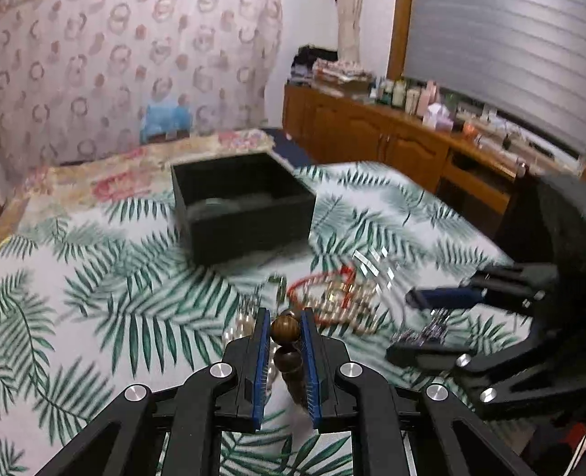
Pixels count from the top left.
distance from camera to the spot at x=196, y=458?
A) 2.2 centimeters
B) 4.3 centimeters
B)
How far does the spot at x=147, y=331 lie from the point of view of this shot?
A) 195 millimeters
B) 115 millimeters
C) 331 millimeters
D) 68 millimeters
A)
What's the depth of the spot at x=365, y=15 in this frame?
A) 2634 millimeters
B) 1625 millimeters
B)
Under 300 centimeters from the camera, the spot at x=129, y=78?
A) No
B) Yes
B)
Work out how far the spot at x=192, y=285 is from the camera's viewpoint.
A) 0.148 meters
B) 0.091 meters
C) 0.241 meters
C)
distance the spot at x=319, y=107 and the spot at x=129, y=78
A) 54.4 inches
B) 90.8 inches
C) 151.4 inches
A)
